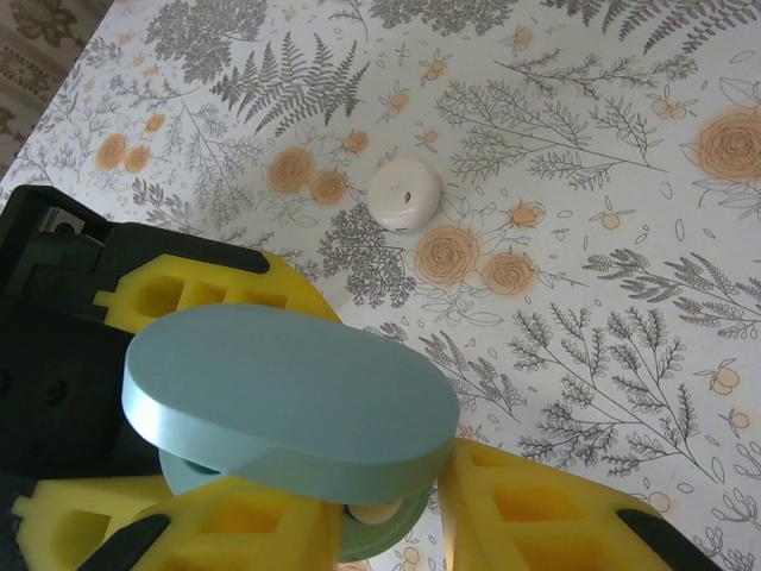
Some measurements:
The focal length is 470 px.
Is it the lid or the white round case that's closer to the camera?
=> The lid is nearer.
Please compute the straight-line distance between the white round case @ [404, 194] and the lid @ [291, 399].
=> About 0.237 m, straight-line.
Figure out the length of the lid.
=> About 0.054 m.
